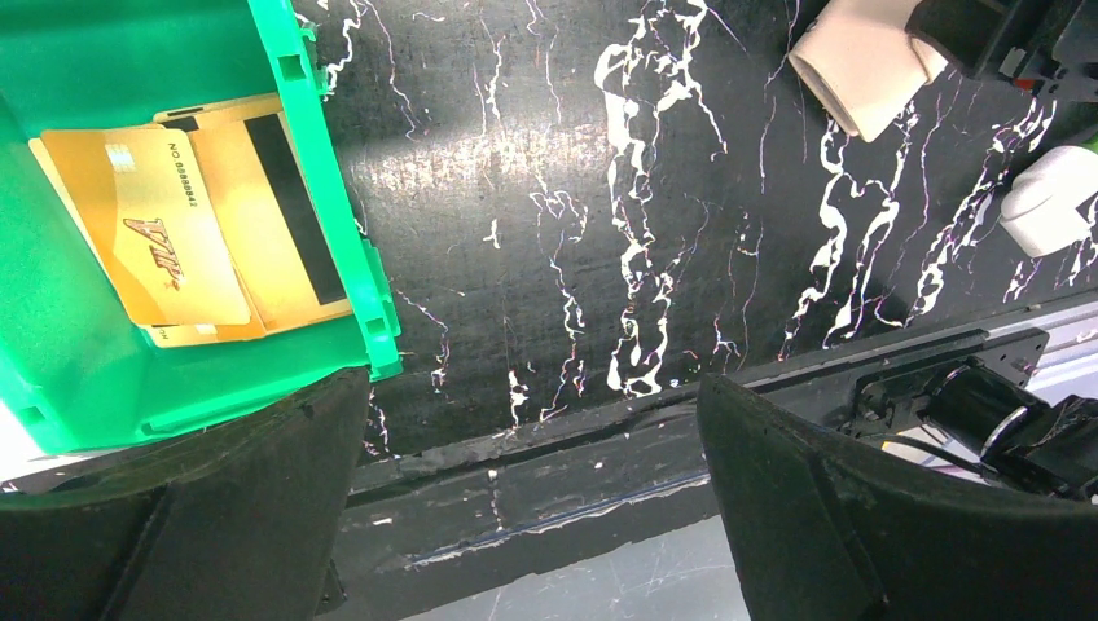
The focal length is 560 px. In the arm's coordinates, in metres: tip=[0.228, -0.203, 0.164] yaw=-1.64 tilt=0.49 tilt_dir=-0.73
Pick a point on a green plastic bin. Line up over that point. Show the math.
Green plastic bin: at (108, 61)
Going straight down, the gripper lands at: (439, 214)
Gap right in the picture ≈ -0.117 m
Gap up in the picture ≈ 0.072 m
Picture right, in the arm's axes = (cos(yaw), sin(yaw)) = (cos(-1.64), sin(-1.64)) = (-0.069, -0.998)
Picture up, in the arm's axes = (-sin(yaw), cos(yaw)) = (0.998, -0.069)
Move = gap right · picture right + gap up · picture up = -0.117 · (-0.069, -0.998) + 0.072 · (0.998, -0.069) = (0.080, 0.112) m
Goal = tip + move = (0.228, -0.203) + (0.080, 0.112) = (0.308, -0.091) m
Length of the move = √(0.080² + 0.112²) = 0.138 m
Already lined up (within 0.02 m)? 0.138 ≥ 0.02, so no
